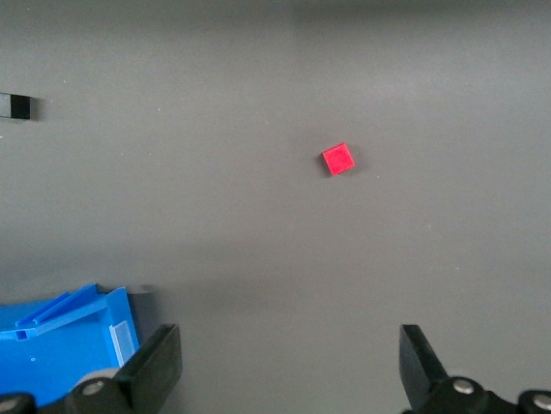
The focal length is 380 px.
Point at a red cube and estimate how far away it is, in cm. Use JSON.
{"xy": [337, 157], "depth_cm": 56.1}
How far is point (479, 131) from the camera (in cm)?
56.2
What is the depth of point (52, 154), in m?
0.580
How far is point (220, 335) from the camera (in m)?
0.631
